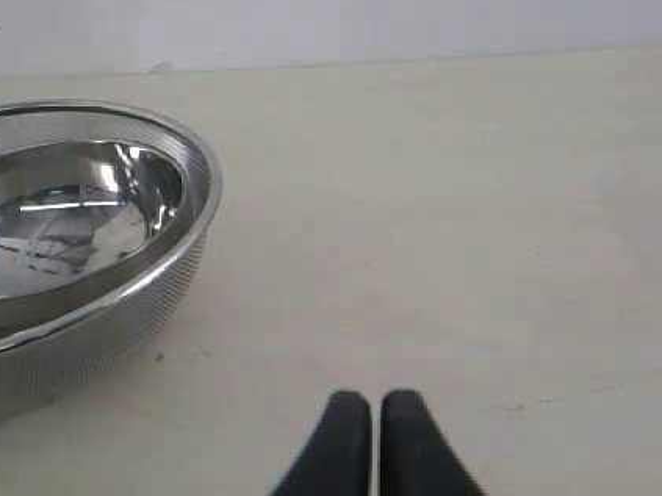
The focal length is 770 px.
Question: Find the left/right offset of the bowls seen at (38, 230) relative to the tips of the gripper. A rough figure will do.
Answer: left by 18 centimeters

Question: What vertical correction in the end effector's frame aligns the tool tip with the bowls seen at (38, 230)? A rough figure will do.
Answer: down by 7 centimeters

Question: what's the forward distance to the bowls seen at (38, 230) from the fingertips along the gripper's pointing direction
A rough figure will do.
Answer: 28 centimeters

